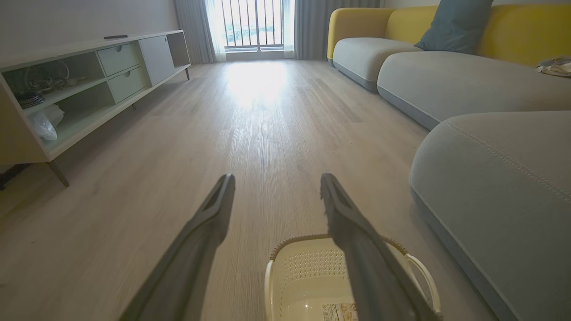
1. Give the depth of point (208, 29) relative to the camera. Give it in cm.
about 290.6 cm
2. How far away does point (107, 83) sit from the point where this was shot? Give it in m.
about 1.111 m
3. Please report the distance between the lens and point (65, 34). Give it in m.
about 1.233 m
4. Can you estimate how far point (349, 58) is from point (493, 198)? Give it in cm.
about 200.0 cm
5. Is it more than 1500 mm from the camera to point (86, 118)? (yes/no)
no
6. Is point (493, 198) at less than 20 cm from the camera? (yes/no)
no
